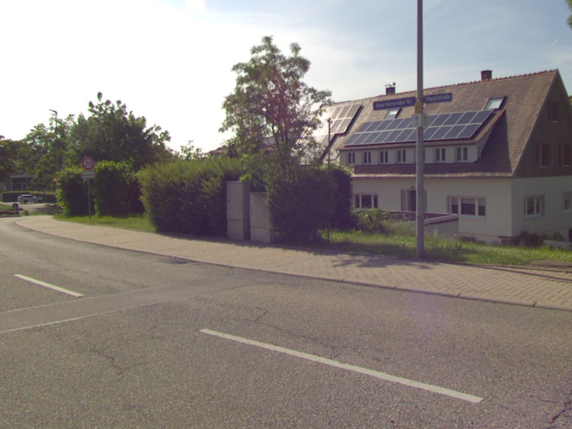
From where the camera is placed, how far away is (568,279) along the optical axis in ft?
27.0

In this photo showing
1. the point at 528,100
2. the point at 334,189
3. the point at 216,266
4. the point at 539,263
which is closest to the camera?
the point at 539,263

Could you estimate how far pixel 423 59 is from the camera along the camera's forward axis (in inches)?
417

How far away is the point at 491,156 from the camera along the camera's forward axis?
3405 centimetres

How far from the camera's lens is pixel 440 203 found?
36555 mm

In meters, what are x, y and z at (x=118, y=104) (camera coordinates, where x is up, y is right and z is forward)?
(7.98, -12.45, 42.08)

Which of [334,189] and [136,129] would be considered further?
[136,129]

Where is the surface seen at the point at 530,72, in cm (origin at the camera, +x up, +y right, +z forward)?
(889, 1580, 3637)

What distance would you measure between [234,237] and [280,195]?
7.40 ft

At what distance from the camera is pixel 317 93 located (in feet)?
50.1

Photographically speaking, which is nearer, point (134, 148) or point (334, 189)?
point (334, 189)

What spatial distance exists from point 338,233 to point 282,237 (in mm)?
2937

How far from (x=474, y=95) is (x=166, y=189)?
27.9m

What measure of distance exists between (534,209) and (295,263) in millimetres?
28386

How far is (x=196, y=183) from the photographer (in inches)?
625

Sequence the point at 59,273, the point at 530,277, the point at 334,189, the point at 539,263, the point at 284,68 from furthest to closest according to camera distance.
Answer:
the point at 284,68
the point at 334,189
the point at 59,273
the point at 539,263
the point at 530,277

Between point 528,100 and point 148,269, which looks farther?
point 528,100

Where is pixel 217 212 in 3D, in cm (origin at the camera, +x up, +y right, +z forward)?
(5, -183, 1533)

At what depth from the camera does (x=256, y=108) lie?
53.0 feet

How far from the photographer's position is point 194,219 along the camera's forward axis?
53.4ft

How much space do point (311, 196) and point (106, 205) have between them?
64.5ft

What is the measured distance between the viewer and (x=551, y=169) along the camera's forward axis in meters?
35.5

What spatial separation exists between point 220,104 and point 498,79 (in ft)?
91.9
